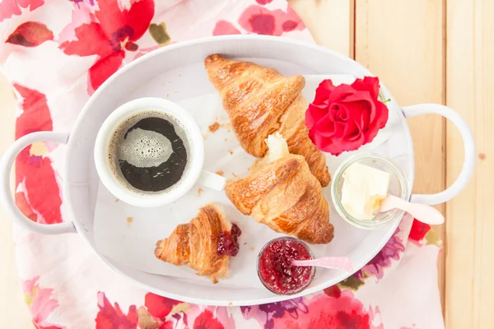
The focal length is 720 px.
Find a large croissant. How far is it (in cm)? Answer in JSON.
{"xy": [265, 108], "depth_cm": 61.9}
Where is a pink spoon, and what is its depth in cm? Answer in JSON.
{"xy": [413, 210], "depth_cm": 59.6}
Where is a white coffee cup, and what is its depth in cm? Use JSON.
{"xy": [192, 158], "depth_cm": 62.1}
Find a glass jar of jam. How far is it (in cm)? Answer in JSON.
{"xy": [283, 266], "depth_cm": 62.7}
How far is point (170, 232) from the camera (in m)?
0.660
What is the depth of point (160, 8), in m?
0.668
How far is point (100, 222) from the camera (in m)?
0.654
